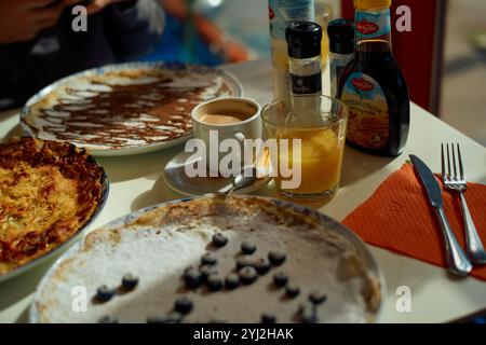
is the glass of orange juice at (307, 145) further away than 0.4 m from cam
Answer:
Yes
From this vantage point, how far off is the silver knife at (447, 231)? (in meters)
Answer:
The camera is 0.912 m from the silver knife at (447, 231).
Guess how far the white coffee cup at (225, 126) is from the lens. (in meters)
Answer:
It's about 1.011 m away.
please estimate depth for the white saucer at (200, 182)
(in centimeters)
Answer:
Estimated at 103.4 cm.
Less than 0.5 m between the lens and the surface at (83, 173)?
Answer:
No
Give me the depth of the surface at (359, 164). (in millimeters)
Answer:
It's 1066 mm away.
